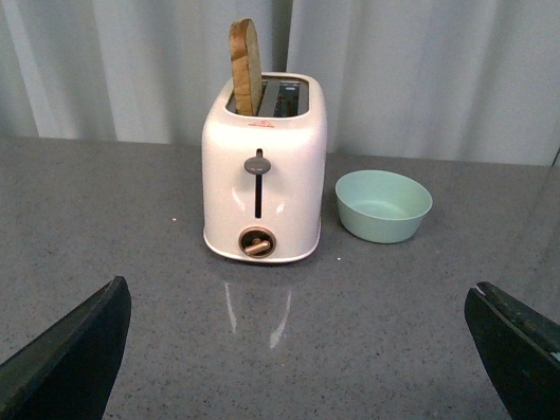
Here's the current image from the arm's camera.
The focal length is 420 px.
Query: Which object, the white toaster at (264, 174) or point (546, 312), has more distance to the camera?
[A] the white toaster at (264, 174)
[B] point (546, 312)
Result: B
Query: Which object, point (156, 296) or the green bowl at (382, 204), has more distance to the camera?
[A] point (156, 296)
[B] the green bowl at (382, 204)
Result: B
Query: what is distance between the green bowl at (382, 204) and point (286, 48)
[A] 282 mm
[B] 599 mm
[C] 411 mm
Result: A
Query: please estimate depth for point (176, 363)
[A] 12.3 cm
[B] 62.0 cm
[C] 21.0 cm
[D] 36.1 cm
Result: D
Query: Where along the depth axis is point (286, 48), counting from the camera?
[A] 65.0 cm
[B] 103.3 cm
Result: A
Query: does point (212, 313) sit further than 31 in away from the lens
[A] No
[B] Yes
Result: A
